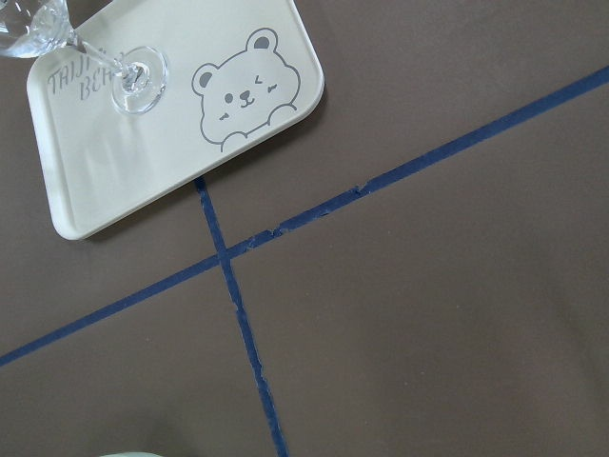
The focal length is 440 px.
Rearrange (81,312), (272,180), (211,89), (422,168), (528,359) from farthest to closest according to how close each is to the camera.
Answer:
(81,312) → (211,89) → (272,180) → (422,168) → (528,359)

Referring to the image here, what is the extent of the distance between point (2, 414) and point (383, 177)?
457mm

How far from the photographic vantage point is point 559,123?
0.976ft

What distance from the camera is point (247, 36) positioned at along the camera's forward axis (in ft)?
1.310

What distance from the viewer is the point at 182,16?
1.416 ft

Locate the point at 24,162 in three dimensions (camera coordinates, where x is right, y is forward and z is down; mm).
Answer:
(-316, 492, -73)

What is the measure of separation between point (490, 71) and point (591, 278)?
158 mm

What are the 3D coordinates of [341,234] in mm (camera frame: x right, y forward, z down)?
(28, 344, 6)

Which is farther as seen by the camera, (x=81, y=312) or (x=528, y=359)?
(x=81, y=312)

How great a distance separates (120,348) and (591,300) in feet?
1.257

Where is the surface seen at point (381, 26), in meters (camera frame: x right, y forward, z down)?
(0.061, 0.355, -0.162)

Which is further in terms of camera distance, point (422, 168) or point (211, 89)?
point (211, 89)

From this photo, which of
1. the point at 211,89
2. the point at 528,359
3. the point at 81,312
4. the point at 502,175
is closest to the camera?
the point at 528,359

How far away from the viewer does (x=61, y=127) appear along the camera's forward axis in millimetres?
475

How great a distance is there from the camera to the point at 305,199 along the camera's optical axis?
14.15 inches

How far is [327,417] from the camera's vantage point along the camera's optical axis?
0.330 meters

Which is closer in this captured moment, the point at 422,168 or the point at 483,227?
the point at 483,227

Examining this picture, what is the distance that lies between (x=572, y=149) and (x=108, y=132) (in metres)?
0.412

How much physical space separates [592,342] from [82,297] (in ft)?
1.415

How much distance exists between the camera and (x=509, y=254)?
29.9 cm

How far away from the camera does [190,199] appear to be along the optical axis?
15.82 inches

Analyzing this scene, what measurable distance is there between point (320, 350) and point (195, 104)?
0.250 metres

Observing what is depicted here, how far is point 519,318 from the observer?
0.292 metres
